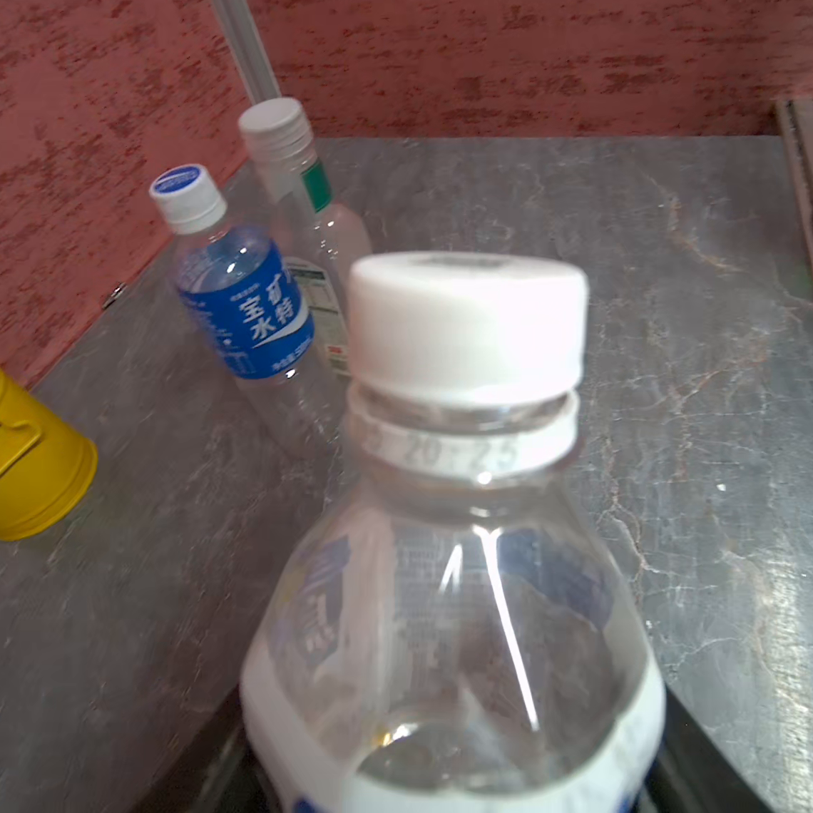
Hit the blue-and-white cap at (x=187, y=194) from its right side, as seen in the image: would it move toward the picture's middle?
No.

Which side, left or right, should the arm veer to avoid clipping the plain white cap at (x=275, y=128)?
Right.

